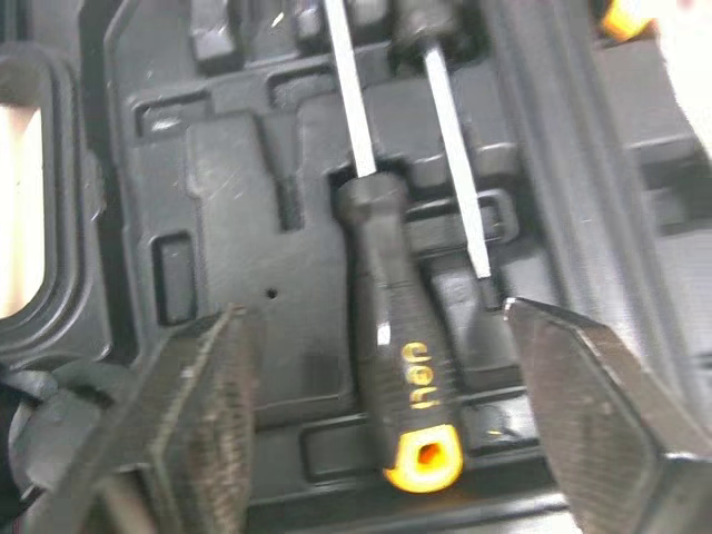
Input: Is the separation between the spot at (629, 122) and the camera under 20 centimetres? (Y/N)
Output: Y
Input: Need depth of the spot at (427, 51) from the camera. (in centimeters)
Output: 14.0
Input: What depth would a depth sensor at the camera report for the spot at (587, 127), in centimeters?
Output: 12.2
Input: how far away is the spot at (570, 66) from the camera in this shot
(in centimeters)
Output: 12.6
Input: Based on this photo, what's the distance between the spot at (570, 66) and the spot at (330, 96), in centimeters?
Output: 7.2
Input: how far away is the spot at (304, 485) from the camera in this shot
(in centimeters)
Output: 12.4
